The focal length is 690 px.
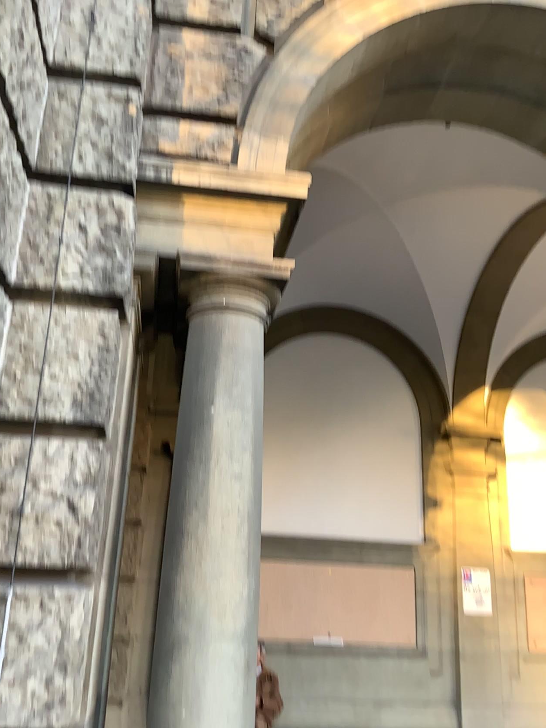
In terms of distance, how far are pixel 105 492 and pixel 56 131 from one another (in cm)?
149

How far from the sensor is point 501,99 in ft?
14.7

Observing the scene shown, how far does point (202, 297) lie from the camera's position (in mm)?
3000

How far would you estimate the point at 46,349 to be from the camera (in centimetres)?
254

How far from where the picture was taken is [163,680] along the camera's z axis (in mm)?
2566

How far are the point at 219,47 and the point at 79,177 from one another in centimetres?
106

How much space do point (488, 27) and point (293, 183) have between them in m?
1.68

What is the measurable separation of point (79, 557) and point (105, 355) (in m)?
0.77

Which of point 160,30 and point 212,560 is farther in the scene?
point 160,30

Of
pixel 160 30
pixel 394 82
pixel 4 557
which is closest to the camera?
pixel 4 557

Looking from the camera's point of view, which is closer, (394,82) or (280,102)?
(280,102)

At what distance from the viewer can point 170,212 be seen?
10.0 feet

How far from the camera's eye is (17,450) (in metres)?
2.38

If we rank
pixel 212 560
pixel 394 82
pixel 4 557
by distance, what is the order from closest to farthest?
pixel 4 557, pixel 212 560, pixel 394 82

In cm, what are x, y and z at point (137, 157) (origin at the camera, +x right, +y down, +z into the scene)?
(-57, -87, 290)

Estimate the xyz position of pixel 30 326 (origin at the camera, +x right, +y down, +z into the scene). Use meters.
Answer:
(-0.90, -0.14, 2.56)

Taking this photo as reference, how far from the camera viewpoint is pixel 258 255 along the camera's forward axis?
10.2ft

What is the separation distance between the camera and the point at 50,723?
86.2 inches

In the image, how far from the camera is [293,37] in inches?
135

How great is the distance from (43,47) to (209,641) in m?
2.51

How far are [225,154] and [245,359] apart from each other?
0.95m

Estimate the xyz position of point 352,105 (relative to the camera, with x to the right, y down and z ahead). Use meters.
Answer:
(0.48, -1.56, 4.22)

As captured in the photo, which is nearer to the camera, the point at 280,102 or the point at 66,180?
the point at 66,180
